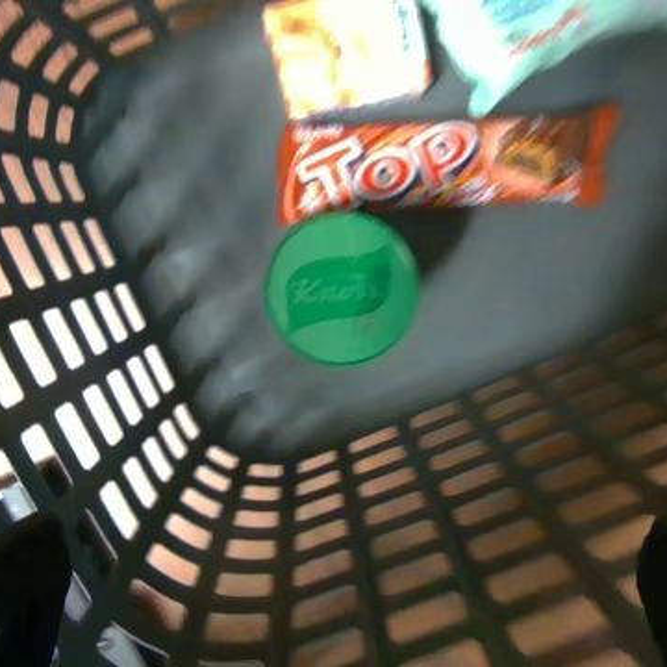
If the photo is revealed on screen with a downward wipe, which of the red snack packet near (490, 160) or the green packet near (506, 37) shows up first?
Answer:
the green packet
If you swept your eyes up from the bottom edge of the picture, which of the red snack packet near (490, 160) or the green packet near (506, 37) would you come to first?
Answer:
the red snack packet
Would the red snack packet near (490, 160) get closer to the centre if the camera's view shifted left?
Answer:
no
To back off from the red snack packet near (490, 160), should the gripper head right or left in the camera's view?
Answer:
left
